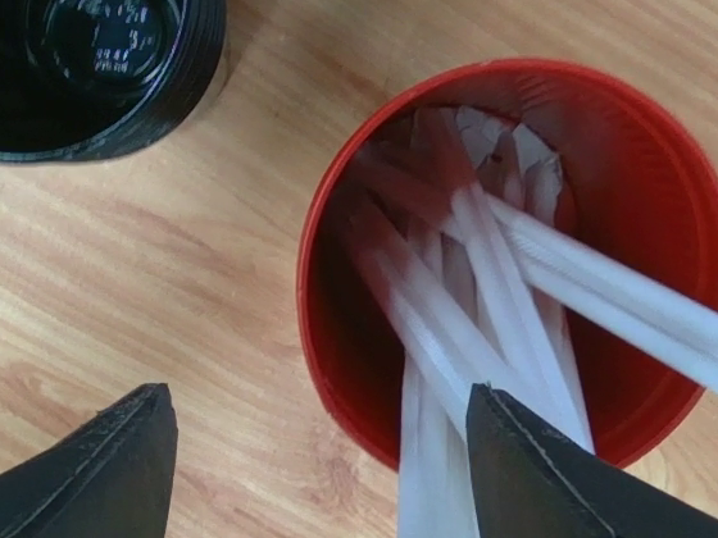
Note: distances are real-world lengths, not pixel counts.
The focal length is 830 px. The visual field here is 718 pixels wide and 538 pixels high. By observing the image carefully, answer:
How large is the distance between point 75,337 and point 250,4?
159 millimetres

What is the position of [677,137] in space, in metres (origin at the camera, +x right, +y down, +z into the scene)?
(0.073, -0.030, 0.196)

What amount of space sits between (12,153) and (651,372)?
174mm

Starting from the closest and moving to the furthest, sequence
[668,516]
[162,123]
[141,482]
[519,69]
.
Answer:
[668,516]
[141,482]
[519,69]
[162,123]

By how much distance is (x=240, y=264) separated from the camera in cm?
35.0

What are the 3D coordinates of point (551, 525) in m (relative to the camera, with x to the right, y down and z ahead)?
(0.022, 0.030, 0.094)

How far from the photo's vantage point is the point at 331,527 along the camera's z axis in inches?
14.38

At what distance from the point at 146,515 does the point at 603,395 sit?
0.477 ft

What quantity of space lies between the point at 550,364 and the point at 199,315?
188 millimetres

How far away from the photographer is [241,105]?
34.2cm

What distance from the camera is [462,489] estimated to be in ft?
0.614

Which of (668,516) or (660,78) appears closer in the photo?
(668,516)

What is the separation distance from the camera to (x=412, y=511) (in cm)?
18.9

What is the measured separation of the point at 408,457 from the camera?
0.198 meters

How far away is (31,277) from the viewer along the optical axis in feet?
1.153

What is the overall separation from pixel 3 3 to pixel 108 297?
0.133 meters

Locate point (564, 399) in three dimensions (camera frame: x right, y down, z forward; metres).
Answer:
(0.049, 0.031, 0.198)

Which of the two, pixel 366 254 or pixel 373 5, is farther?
pixel 373 5

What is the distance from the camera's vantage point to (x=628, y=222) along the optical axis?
10.65 inches

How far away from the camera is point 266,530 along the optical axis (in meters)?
0.366

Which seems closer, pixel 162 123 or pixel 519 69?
pixel 519 69

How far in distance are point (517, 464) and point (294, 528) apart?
27.4 centimetres

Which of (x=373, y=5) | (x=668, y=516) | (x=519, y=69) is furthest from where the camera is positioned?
(x=373, y=5)
